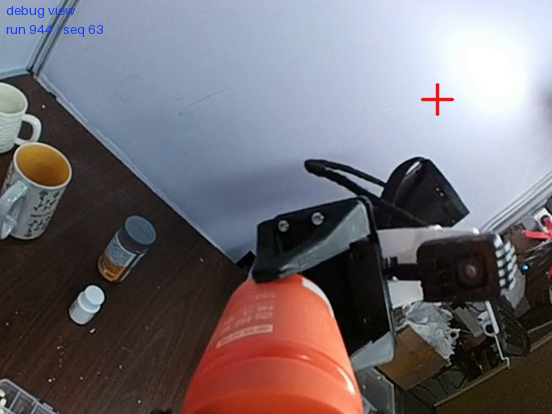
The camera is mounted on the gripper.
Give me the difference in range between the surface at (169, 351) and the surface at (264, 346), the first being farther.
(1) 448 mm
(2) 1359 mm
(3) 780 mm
(1)

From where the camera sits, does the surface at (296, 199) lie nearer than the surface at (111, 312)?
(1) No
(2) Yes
(1)

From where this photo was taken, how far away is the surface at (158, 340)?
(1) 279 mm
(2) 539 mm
(2)

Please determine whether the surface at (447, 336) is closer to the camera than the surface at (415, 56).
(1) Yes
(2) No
(2)

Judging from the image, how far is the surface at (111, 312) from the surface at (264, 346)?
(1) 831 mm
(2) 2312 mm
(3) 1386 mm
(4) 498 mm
(4)

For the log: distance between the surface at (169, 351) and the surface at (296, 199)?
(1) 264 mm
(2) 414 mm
(2)

